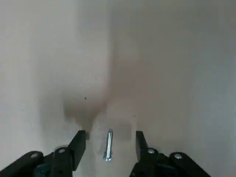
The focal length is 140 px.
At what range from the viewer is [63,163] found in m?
0.084

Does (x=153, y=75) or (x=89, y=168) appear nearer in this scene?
(x=153, y=75)

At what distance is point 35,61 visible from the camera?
14.8 centimetres

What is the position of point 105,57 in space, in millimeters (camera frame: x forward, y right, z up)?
(148, -13, 34)

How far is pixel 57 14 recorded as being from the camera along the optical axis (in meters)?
0.139

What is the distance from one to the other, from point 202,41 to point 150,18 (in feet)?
0.192

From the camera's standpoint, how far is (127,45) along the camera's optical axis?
146mm

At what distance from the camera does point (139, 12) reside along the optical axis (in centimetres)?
14.0

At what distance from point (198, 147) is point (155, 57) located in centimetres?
12.1

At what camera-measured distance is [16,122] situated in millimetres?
161

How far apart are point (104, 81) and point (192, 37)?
101 mm

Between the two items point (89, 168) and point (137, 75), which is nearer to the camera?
point (137, 75)

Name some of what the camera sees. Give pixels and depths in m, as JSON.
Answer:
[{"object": "long silver screw", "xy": [108, 145], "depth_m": 0.167}]

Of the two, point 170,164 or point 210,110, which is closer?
point 170,164

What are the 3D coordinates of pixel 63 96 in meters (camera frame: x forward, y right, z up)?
(0.156, -0.061, -0.007)

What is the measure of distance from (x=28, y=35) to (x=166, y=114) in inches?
6.62

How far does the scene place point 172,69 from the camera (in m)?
0.152

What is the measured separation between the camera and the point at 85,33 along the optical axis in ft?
0.471
